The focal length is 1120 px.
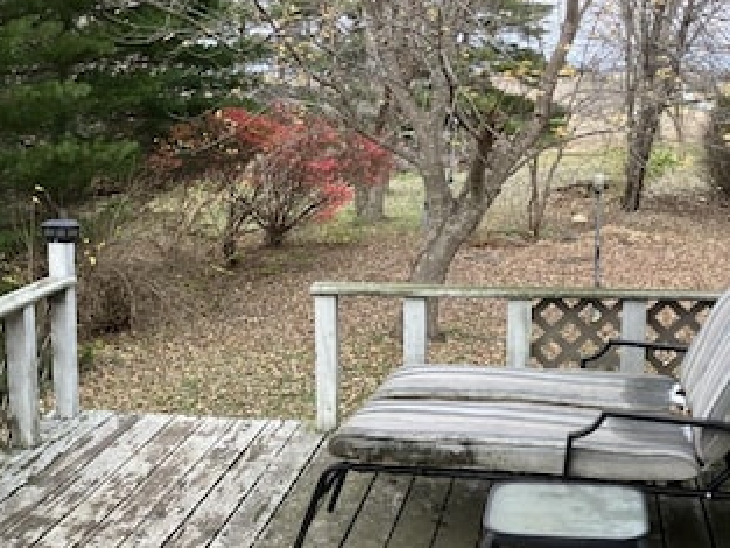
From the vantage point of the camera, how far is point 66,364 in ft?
15.9

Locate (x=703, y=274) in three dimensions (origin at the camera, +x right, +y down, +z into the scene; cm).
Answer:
(298, 1, 1021)

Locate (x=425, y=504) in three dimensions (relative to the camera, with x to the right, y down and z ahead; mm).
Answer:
(208, 797, 3861)

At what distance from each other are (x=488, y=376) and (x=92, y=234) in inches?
256

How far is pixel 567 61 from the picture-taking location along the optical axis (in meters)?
8.38

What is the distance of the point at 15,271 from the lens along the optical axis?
370 inches

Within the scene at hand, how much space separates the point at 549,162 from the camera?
48.0 ft

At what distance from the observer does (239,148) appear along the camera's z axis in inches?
424

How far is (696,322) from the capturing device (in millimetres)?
4610

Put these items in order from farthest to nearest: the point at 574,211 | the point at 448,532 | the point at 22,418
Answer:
the point at 574,211 > the point at 22,418 > the point at 448,532

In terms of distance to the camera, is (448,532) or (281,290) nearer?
(448,532)

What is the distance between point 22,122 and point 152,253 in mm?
1892

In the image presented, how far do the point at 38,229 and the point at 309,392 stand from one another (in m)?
2.97

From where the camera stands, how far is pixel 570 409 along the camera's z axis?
3.65 metres

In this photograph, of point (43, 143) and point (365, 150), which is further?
point (365, 150)

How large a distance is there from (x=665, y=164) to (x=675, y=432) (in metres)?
10.9

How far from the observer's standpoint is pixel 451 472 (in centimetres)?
342

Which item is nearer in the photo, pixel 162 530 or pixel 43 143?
pixel 162 530

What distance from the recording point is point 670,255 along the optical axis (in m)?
11.0

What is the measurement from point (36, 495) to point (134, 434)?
77cm

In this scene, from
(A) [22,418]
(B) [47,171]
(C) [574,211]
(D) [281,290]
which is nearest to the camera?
(A) [22,418]

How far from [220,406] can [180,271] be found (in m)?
3.18

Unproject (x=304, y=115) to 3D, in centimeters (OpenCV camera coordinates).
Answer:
(-58, -148, 1059)
